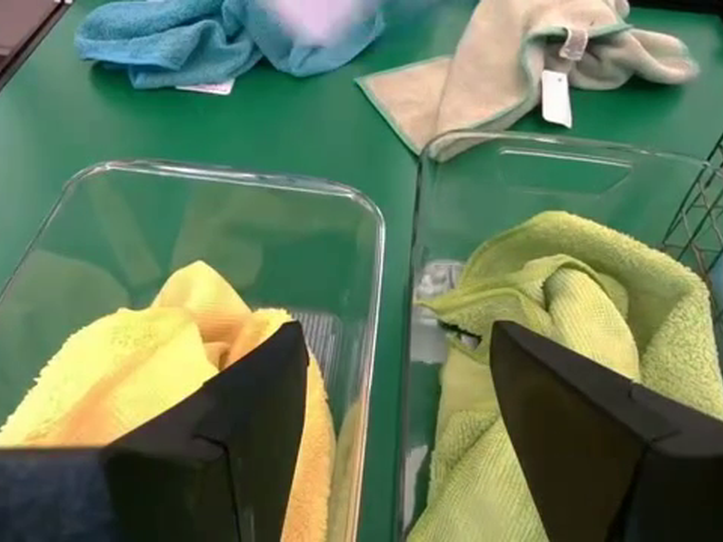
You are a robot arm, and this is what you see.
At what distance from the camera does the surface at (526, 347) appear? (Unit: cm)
roughly 9.0 centimetres
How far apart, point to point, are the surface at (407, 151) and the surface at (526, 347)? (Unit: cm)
roughly 34.9 centimetres
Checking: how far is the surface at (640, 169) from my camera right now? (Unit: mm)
roughly 286 millimetres
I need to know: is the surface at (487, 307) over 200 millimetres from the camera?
yes
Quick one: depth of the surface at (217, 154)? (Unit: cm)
roughly 40.5 centimetres
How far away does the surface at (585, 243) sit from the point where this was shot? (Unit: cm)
roughly 28.5 centimetres
